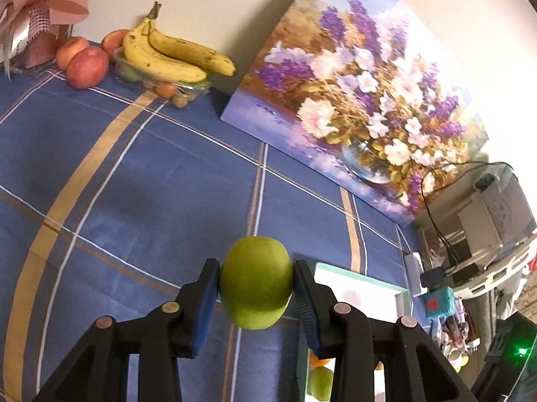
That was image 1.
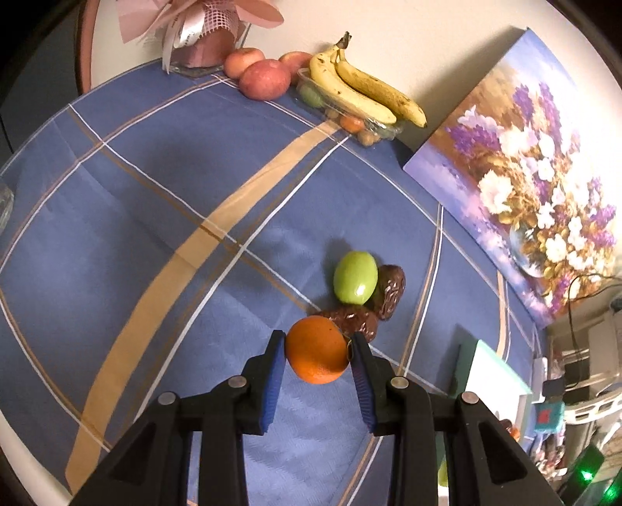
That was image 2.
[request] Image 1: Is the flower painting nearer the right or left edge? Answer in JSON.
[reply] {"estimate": "right"}
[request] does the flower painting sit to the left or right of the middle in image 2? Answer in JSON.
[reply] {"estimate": "right"}
